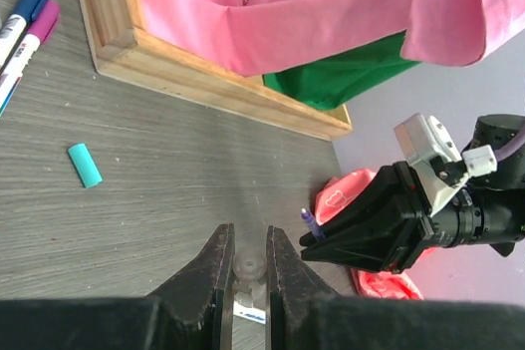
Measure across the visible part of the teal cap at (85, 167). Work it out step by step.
Real span ≈ 3.1 cm
Edges: (74, 145), (94, 185)
Span in the image = √((94 − 74)² + (185 − 145)²) = 45 px
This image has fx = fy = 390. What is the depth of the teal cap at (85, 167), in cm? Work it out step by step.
Depth = focal length × real span / span in the image = 390 × 3.1 / 45 = 26.9 cm
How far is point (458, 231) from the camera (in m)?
0.347
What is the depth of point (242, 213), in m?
0.442
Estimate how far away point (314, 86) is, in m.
0.612
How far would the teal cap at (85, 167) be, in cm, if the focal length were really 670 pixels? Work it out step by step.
Depth = focal length × real span / span in the image = 670 × 3.1 / 45 = 46.2 cm
